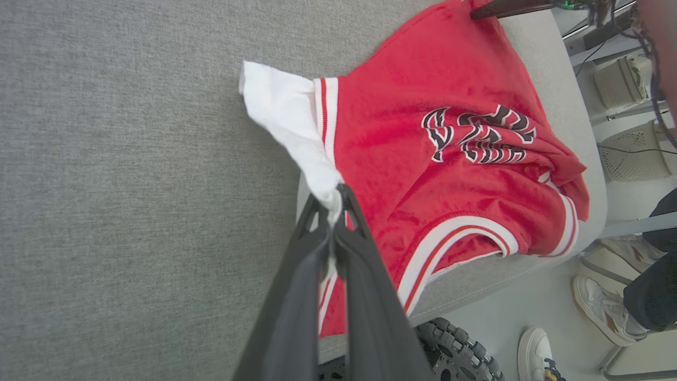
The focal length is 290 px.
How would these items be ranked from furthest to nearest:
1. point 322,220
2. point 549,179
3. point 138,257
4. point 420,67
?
point 549,179, point 420,67, point 138,257, point 322,220

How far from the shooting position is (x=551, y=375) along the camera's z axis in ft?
2.73

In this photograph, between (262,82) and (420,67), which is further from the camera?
(420,67)

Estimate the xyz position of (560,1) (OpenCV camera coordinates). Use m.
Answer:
(0.199, -0.169, 0.255)

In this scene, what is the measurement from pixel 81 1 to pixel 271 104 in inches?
4.21

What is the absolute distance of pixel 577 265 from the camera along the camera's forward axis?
1.21 m

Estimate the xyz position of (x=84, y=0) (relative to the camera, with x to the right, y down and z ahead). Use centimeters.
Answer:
(-12.8, -9.6, 12.8)

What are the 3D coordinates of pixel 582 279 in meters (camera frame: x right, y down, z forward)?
(0.944, 0.342, 1.171)

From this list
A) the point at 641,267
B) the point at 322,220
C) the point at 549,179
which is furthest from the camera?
the point at 641,267

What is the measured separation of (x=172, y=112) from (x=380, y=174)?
13.7 centimetres

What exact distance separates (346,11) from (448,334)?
522 mm

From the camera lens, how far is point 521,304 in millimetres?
962

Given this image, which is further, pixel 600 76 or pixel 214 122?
pixel 600 76

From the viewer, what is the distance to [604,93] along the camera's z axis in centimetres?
186.7

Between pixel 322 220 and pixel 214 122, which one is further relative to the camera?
pixel 214 122

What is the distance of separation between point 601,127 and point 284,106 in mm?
2317

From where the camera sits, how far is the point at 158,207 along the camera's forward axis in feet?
0.47

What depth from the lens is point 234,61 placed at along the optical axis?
167 millimetres

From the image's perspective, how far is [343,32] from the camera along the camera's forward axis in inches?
8.47

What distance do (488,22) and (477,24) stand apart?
0.064 ft

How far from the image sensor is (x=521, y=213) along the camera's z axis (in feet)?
0.95

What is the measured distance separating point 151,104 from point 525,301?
1.16m

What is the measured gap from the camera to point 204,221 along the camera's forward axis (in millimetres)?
155
